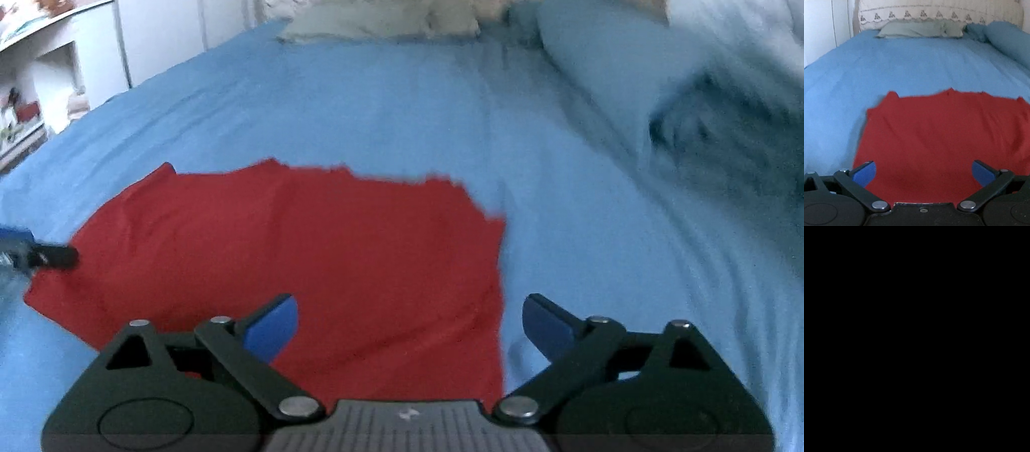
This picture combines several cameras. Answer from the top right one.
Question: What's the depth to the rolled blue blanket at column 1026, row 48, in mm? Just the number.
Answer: 564

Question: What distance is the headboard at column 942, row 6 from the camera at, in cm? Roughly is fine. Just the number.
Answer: 120

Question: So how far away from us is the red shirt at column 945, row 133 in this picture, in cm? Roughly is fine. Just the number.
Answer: 26

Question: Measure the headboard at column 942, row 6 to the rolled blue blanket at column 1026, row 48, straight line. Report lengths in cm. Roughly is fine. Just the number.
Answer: 102

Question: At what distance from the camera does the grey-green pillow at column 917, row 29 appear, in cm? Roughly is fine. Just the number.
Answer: 101

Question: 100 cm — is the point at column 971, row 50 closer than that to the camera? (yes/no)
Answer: Yes

